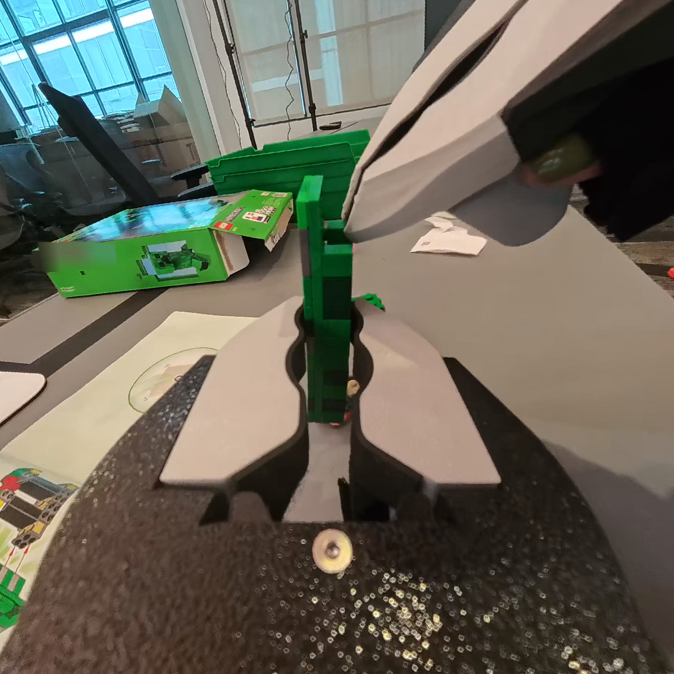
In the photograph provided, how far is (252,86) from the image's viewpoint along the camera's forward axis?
3.73 m

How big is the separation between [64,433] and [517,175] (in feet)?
1.09

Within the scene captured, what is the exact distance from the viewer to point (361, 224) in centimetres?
10.7

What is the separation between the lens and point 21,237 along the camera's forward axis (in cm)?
220.6

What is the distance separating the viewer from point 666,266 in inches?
61.56

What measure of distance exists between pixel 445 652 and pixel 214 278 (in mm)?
459

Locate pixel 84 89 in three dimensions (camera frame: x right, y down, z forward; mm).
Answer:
(-3302, -3245, 4040)

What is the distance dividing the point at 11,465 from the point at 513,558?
297 mm

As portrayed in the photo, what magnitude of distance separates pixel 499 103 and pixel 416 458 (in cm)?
8.0

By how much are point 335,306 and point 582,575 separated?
84 mm

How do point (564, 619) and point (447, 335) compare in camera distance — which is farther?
point (447, 335)

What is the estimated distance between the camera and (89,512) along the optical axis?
58 mm

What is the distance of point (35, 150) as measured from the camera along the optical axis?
2.85m

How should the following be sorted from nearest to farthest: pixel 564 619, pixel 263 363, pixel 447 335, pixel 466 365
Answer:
pixel 564 619 < pixel 263 363 < pixel 466 365 < pixel 447 335

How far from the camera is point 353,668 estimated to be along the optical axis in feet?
0.13

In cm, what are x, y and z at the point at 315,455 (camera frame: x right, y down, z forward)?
(-1.4, 7.5, 21.2)

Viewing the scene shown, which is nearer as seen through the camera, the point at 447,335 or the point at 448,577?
the point at 448,577

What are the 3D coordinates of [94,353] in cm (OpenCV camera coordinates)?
(-26.0, 1.6, 34.4)

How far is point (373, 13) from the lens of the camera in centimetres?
312.8

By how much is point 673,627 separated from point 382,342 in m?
0.16

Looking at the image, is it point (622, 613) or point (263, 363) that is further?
point (263, 363)

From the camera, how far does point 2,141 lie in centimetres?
385.3

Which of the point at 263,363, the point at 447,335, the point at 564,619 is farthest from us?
the point at 447,335
